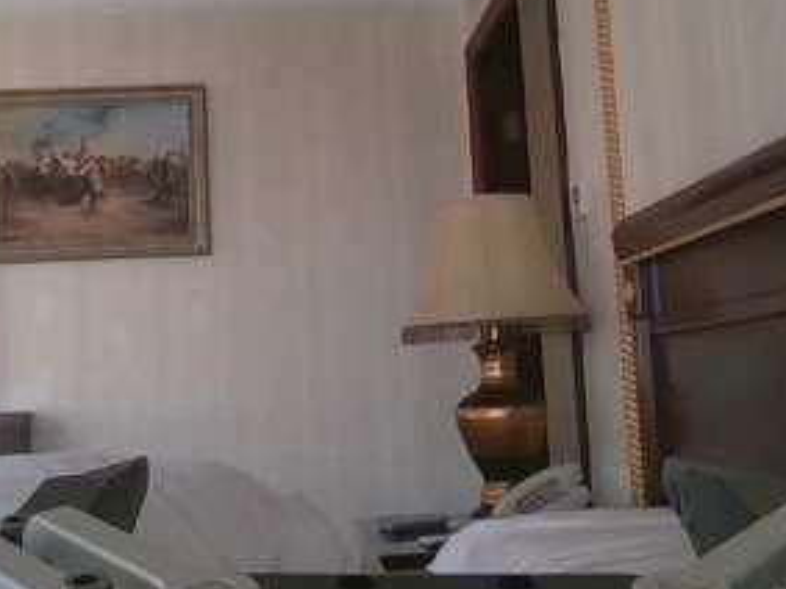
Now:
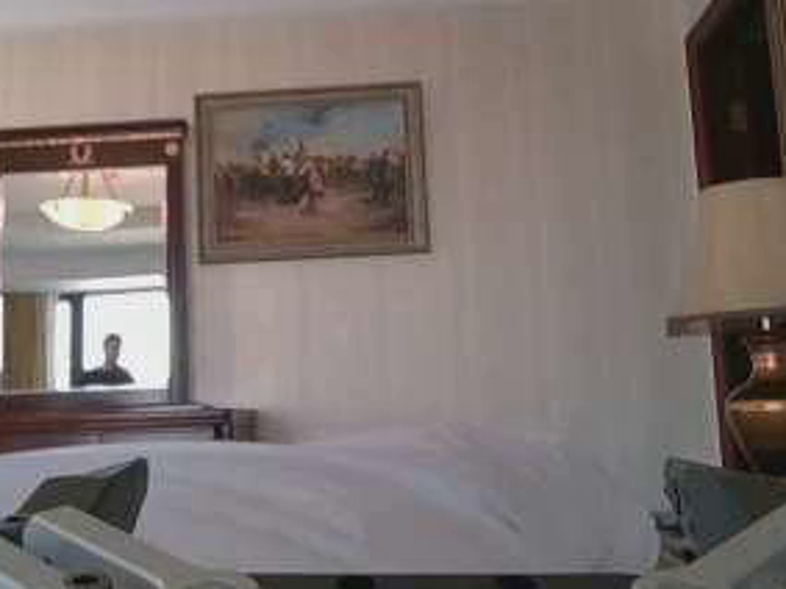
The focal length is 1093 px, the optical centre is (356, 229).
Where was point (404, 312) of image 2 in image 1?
[183, 315]
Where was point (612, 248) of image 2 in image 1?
[390, 253]
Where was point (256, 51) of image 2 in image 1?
[39, 48]
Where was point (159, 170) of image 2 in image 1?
out of view
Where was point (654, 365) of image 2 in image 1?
[425, 369]
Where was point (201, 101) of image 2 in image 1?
out of view
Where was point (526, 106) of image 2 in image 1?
[310, 111]
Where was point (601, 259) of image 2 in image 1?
[379, 264]
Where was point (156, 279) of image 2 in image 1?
out of view
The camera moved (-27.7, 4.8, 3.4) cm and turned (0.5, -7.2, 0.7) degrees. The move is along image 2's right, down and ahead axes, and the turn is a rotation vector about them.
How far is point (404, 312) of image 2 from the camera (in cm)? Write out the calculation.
Match in image 1: (183, 315)
Lens distortion: small
Without the rotation = (183, 315) rotated by (-0.5, 7.2, -0.7) degrees = (323, 325)
Disparity in x = 323 - 404 = -81 px
Pixels from centre = 323 - 356 = -33 px
Depth = (focal length * move right - pixels from centre * move ahead) / disparity = (1093 * (-27.7) - (-33) * 3.4) / (-81) = (-30276.1 - (-112.2)) / (-81) = -30163.9 / (-81) = 372.4 cm
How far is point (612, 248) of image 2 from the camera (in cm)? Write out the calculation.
Match in image 1: (390, 253)
Lens distortion: small
Without the rotation = (390, 253) rotated by (-0.5, 7.2, -0.7) degrees = (529, 262)
Disparity in x = 529 - 612 = -83 px
Pixels from centre = 529 - 356 = 173 px
Depth = (focal length * move right - pixels from centre * move ahead) / disparity = (1093 * (-27.7) - 173 * 3.4) / (-83) = (-30276.1 - 588.2) / (-83) = -30864.3 / (-83) = 371.9 cm
